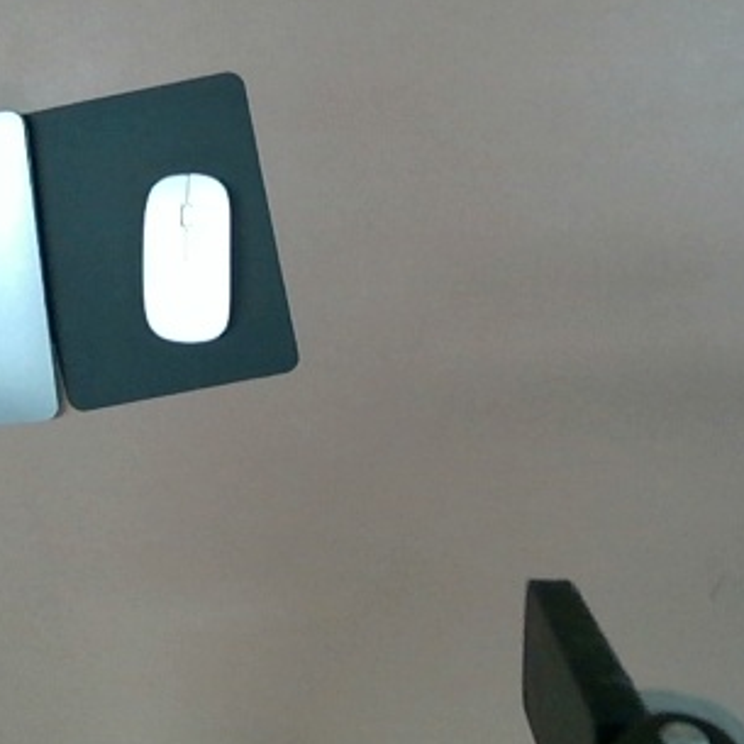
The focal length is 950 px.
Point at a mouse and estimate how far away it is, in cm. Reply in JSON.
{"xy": [186, 254], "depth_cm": 62.8}
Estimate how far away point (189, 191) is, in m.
0.631
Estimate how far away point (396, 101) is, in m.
0.637
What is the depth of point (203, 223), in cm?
62.7
